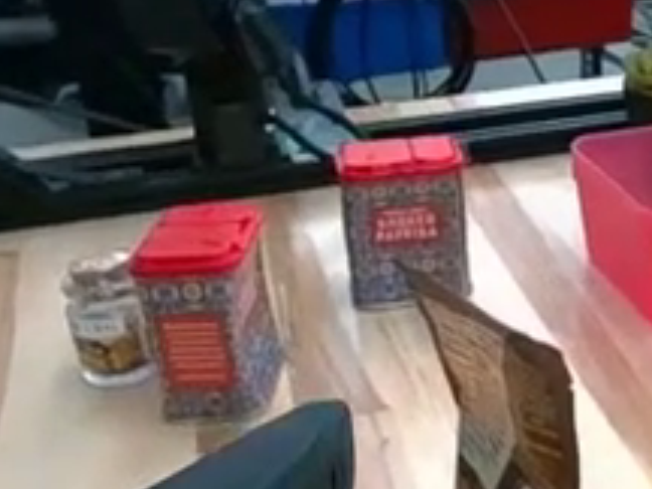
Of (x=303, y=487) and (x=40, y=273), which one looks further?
(x=40, y=273)

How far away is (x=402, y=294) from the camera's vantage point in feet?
1.814

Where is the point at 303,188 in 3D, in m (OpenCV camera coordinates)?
(-0.012, -0.040, 0.740)

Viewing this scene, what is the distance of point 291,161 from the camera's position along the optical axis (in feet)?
2.439

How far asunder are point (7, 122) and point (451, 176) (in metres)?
0.650

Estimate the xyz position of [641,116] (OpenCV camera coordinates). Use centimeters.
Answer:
(23.6, -9.7, 70.8)

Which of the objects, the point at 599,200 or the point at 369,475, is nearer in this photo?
the point at 369,475

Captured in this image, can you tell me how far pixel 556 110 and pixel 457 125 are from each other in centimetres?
9.0

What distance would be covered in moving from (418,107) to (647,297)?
416 mm

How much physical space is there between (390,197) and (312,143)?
0.239m

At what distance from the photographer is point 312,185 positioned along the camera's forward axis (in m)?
0.743

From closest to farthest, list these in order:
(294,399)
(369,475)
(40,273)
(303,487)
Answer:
(303,487), (369,475), (294,399), (40,273)

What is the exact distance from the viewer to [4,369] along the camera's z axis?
0.542m

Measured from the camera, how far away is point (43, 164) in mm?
799

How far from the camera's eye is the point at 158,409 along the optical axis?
0.484 metres

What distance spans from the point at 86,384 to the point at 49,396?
1.7 centimetres

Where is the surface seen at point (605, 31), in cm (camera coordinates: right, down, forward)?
(99.1, -75.9, 337.9)

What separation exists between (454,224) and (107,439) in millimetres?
205

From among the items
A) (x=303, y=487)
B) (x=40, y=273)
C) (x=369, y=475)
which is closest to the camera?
(x=303, y=487)

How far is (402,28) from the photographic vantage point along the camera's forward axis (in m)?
2.437

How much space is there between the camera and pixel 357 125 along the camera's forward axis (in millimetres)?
823

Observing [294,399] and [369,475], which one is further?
[294,399]

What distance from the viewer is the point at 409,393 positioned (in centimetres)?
46.6
